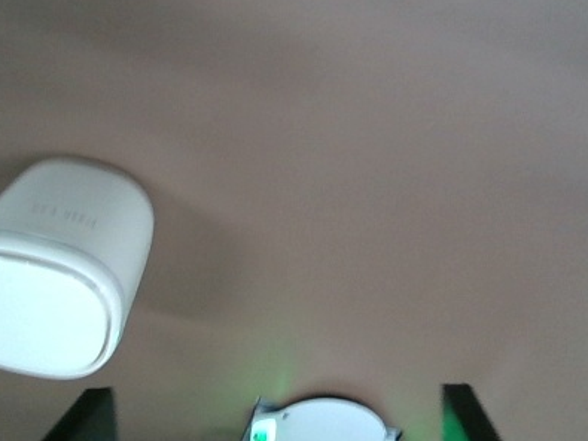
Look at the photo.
Q1. In this picture, how far from the camera is pixel (x=33, y=328)?
A1. about 443 mm

Q2. What's the distance to pixel (x=478, y=183) from the camera position?
A2. about 508 mm

Q3. Where along the depth axis is pixel (x=133, y=419), counting from the camera?
A3. about 726 mm

Q4. How far apart, point to point, are pixel (x=133, y=419) and pixel (x=33, y=328)?
A4. about 325 mm

Q5. Tell me the distance from the viewpoint to pixel (x=146, y=434).
A5. about 743 mm

Q6. distance from camera to pixel (x=311, y=164)?
A6. about 505 mm

Q7. How far from pixel (x=478, y=183) is pixel (x=585, y=207)?
A7. about 107 mm

